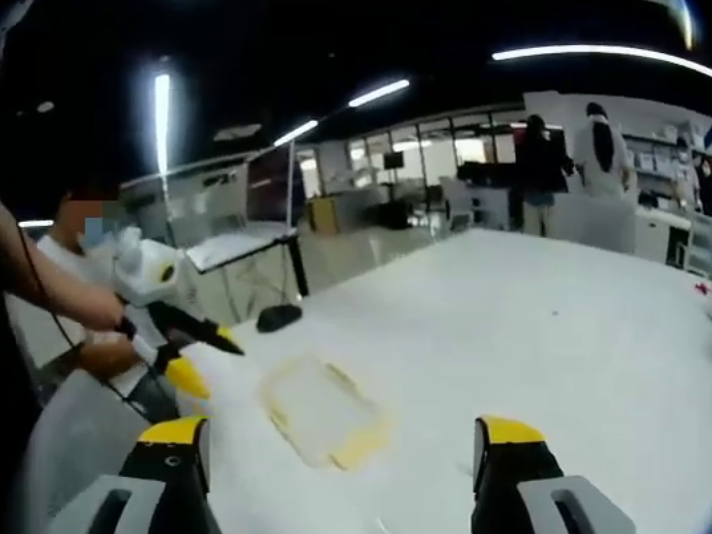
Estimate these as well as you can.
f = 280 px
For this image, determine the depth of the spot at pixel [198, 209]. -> Roughly 433.2 centimeters.
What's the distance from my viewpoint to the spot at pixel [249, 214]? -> It's roughly 88.3 centimeters from the lens.
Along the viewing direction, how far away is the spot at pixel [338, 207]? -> Approximately 454.9 centimeters.
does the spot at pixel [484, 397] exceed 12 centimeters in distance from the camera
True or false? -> True.
